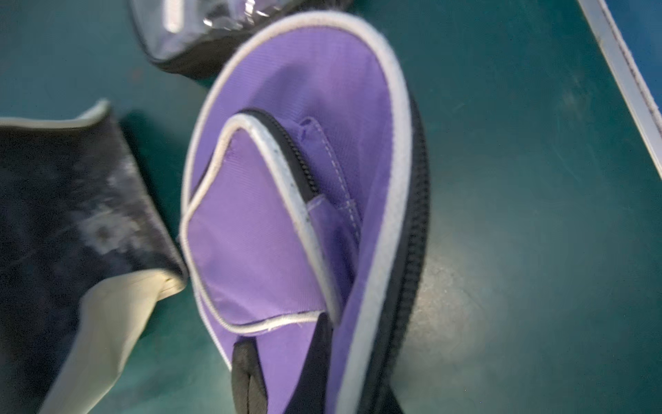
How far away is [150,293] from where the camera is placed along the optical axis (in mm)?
185

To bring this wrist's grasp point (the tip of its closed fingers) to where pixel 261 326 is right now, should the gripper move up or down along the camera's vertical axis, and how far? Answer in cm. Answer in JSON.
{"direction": "down", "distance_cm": 3.2}

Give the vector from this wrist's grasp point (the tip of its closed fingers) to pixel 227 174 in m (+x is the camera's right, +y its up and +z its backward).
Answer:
(-0.061, 0.064, -0.040)

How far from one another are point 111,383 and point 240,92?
0.223m

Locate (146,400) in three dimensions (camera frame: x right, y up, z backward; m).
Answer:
(-0.169, -0.172, -0.212)

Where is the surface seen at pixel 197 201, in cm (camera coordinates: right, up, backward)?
(-9.4, -0.2, -16.4)

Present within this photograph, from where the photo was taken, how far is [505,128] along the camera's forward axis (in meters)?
0.150

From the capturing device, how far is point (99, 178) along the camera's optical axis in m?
0.174

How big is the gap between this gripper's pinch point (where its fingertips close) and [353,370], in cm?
4.0

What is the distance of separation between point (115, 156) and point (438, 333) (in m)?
0.272

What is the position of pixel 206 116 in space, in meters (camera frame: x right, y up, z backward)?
(-0.085, 0.053, -0.159)

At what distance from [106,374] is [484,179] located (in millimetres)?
294

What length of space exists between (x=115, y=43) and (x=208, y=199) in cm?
15.5

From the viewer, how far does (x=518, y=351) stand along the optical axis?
158 mm

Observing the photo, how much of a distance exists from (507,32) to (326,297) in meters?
0.186

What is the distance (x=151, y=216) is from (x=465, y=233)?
0.237 m

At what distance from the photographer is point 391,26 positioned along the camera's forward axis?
0.513ft

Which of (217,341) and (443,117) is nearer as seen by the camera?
(443,117)

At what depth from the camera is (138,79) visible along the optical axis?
7.42 inches

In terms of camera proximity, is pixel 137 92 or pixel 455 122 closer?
pixel 455 122

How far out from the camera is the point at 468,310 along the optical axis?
16.1 cm

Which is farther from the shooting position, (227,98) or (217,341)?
(217,341)

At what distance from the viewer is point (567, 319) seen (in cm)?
15.2

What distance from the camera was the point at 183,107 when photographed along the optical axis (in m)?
0.183

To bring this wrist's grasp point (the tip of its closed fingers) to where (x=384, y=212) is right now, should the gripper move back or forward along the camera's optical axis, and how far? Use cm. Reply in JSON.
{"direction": "back", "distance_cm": 3.1}
